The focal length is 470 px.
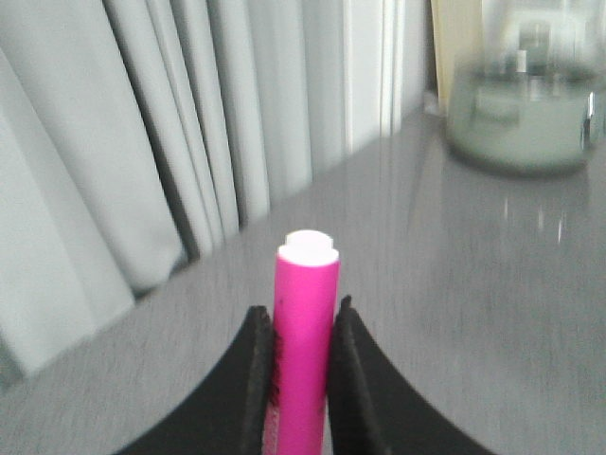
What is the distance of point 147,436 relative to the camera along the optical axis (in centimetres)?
6.3

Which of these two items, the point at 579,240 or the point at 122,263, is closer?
the point at 122,263

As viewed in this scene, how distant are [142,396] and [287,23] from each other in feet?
1.62

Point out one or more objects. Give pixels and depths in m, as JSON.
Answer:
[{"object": "pen", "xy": [306, 321], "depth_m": 0.100}]

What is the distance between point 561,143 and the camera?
697mm

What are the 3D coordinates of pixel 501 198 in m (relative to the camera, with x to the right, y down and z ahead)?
(0.294, -0.015, 0.698)

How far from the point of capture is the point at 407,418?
7.0cm

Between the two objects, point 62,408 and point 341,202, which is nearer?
point 62,408

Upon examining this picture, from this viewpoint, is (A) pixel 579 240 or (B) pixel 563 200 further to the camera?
(B) pixel 563 200

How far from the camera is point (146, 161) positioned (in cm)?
50.3

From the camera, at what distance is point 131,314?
0.53m

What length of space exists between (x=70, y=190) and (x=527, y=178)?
25.41 inches

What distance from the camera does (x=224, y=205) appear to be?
24.85 inches

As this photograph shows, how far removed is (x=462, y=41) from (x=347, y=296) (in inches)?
30.01

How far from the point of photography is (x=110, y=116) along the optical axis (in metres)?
0.46

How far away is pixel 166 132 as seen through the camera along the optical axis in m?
0.51

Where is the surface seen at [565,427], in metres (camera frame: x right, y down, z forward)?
(0.215, 0.179, 0.385)

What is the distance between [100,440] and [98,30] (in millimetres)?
359
